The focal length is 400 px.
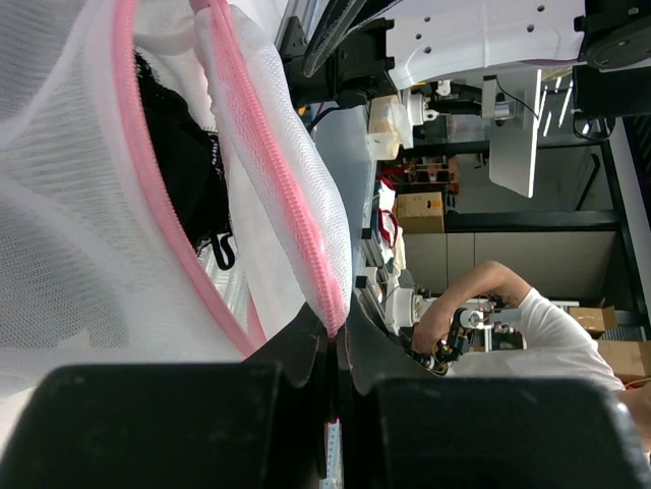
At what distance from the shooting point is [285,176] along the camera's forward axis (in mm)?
112

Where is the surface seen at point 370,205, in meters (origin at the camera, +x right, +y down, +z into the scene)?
(0.107, -0.107, 1.066)

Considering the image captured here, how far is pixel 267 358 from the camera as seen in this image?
82 mm

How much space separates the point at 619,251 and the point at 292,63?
447.1 centimetres

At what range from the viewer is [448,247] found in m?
4.237

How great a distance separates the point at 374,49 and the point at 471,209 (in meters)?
4.587

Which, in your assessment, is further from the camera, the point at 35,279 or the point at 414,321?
the point at 414,321

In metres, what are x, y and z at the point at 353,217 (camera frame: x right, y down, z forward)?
(0.051, -0.062, 0.889)

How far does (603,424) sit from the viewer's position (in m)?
0.031

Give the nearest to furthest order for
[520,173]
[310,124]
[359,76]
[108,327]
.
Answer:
[108,327] → [359,76] → [310,124] → [520,173]

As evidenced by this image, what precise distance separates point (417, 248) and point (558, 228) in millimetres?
1414

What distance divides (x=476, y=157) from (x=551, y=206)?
1.203m

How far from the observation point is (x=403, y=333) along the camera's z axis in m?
1.124

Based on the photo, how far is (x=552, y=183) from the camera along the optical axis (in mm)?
4905

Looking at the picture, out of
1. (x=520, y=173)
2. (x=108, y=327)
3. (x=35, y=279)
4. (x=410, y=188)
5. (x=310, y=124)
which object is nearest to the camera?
(x=35, y=279)

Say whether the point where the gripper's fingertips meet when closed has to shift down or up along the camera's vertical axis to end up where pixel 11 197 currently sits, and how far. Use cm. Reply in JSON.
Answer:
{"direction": "up", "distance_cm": 4.3}

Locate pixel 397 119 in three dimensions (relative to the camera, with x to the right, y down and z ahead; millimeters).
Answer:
(175, -329, 1043)

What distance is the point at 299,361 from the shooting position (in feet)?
0.260

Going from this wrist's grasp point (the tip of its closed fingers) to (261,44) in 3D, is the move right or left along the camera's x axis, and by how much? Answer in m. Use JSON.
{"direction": "left", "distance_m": 0.023}

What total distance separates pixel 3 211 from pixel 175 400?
0.220 m

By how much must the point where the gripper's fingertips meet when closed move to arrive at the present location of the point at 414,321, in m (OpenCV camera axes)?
(0.243, 0.202, 1.008)

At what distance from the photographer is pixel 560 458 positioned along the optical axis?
3.0 centimetres

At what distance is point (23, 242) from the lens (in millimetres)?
199

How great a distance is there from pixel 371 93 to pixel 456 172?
5.086 meters

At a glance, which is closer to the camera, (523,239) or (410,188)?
(523,239)

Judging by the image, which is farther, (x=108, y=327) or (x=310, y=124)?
(x=310, y=124)

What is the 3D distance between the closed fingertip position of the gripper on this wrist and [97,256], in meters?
0.151
